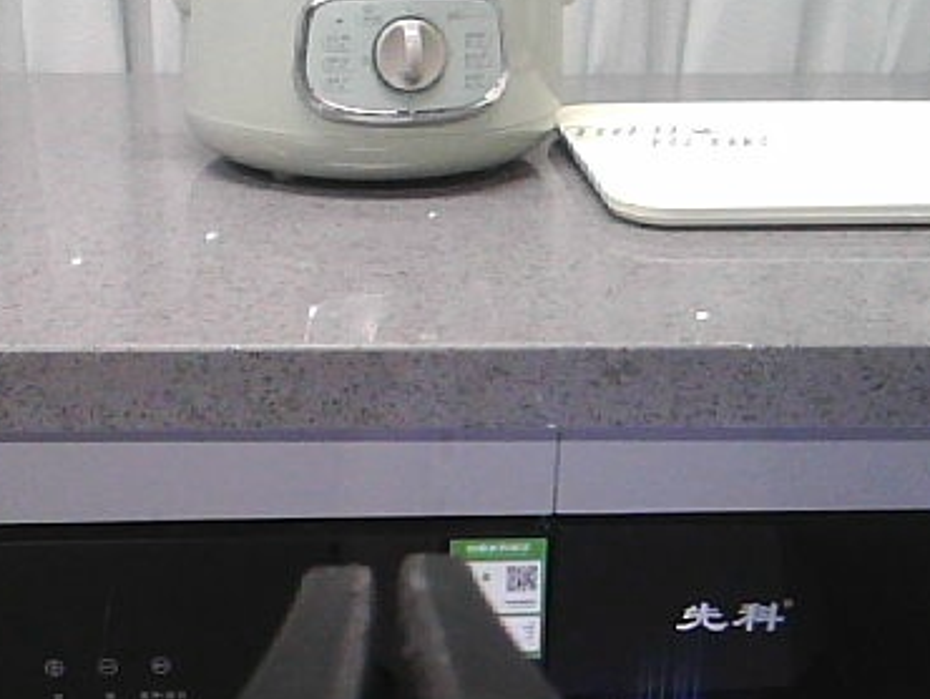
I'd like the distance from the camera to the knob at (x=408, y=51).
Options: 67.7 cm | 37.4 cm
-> 67.7 cm
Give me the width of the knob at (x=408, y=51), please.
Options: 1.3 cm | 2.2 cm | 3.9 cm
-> 3.9 cm
